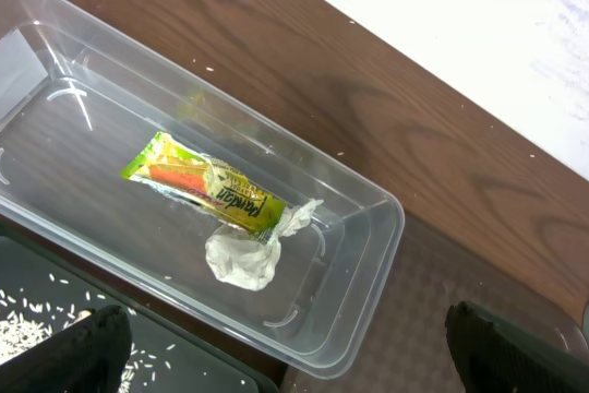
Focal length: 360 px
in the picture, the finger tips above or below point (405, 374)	above
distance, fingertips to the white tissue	19.3 cm
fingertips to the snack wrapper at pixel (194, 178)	22.4 cm
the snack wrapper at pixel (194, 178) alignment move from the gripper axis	left 7.7 cm; down 4.6 cm
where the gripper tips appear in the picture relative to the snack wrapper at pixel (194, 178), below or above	below
